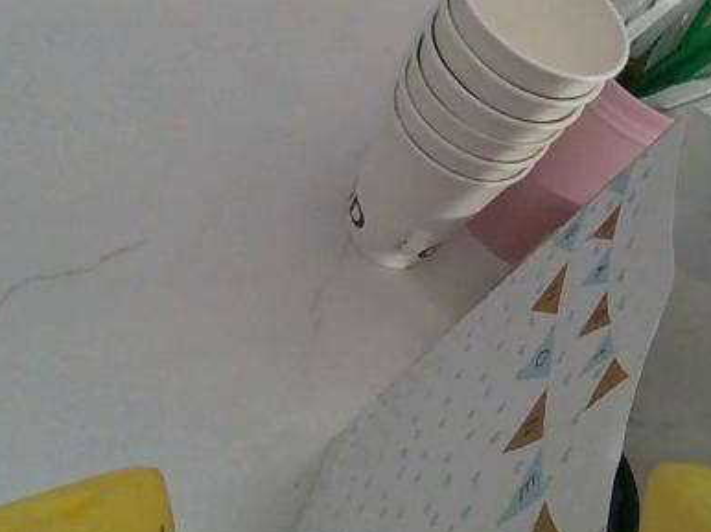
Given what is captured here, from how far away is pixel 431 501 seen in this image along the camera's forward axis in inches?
7.08

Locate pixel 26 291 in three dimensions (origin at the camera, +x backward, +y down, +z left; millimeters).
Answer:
(-370, 12, 164)

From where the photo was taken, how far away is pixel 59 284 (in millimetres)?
378

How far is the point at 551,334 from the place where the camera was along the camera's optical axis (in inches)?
6.47

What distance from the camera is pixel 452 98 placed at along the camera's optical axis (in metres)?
0.330

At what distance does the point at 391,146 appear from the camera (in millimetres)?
380

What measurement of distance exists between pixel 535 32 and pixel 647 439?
17.8 cm

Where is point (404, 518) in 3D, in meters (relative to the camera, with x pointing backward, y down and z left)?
(-0.194, 0.067, -0.013)

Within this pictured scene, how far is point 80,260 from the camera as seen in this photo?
1.272 feet

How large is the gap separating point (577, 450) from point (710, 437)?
0.558 feet

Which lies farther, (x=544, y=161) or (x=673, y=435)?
(x=544, y=161)

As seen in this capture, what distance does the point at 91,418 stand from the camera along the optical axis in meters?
0.350

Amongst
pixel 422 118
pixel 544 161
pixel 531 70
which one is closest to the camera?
pixel 531 70

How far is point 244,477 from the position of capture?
0.360 metres

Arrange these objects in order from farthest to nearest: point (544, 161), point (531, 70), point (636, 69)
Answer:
1. point (544, 161)
2. point (636, 69)
3. point (531, 70)

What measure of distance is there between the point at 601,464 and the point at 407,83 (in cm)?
27.3

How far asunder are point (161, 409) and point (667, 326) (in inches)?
9.51

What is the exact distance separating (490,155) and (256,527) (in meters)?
0.210

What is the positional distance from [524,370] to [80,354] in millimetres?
262

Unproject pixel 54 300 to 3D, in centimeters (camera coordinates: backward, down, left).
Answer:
(-37.2, 1.7, 15.1)

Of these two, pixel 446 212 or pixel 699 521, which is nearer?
pixel 699 521

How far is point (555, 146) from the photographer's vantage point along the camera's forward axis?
41.2cm

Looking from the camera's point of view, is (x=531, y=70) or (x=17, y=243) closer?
(x=531, y=70)
